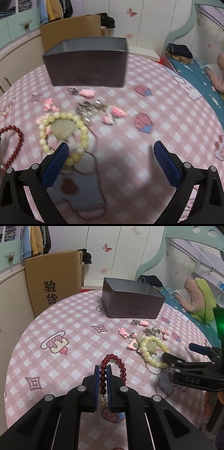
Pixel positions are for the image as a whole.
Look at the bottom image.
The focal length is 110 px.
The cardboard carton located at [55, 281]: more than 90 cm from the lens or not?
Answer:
No
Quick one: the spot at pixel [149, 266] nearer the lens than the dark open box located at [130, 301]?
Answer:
No
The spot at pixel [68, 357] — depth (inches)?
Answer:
About 6.1 in
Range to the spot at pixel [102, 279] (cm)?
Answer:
About 139.3 cm
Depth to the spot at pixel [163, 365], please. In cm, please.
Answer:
About 17.3 cm
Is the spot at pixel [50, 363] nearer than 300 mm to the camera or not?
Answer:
Yes
